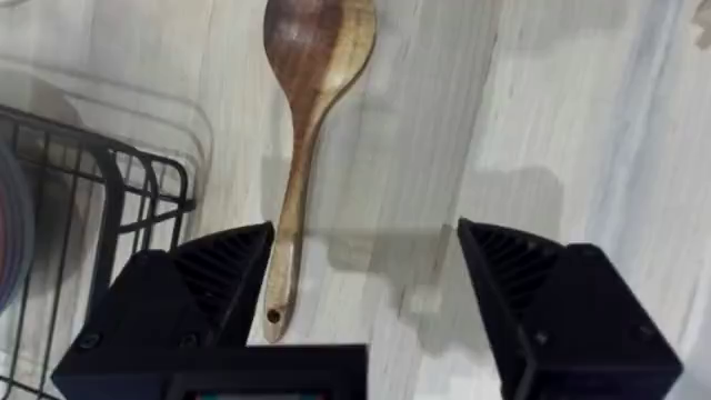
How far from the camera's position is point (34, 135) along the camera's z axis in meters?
0.299

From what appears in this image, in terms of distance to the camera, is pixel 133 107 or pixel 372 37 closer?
pixel 372 37

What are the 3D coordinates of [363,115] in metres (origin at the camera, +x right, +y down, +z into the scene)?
(0.002, -0.050, 0.256)

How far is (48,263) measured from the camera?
30.9 centimetres

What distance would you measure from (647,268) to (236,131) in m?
0.264

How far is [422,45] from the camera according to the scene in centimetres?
24.6

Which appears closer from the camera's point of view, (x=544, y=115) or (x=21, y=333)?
(x=544, y=115)

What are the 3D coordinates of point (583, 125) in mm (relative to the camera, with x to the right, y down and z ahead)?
(127, -40, 232)

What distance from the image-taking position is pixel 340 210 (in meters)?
0.263

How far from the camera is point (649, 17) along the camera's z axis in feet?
0.729

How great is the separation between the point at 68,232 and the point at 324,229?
0.199 metres

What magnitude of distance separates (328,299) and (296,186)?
0.078m

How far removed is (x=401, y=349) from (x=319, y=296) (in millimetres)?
63

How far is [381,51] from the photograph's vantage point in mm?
251

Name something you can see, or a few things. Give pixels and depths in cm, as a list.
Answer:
- spoon [306,145]: 25.8 cm

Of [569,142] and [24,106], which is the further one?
[24,106]

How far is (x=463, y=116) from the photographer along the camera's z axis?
0.802ft

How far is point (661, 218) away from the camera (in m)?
0.228
